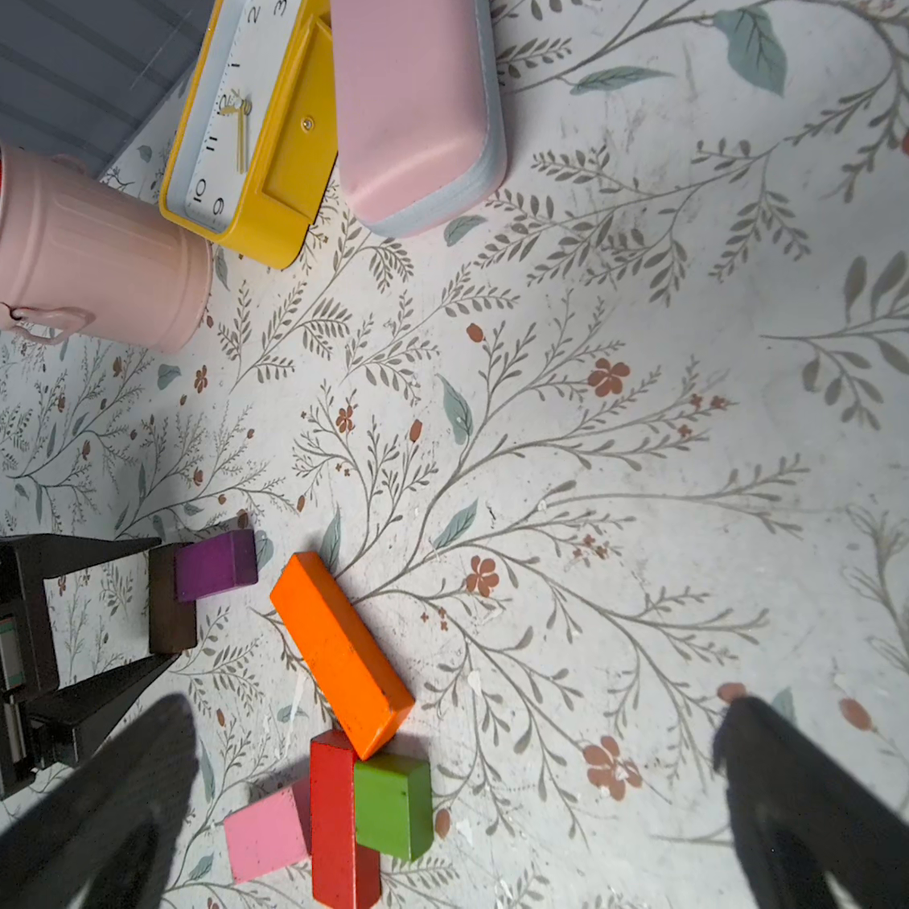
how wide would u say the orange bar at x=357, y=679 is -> 3.3 centimetres
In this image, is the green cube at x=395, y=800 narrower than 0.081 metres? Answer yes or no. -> Yes
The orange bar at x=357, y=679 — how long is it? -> 9.0 centimetres
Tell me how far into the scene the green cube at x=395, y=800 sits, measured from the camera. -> 21.8 centimetres
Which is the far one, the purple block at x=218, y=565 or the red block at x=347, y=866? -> The purple block
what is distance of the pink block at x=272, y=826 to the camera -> 25.6 centimetres
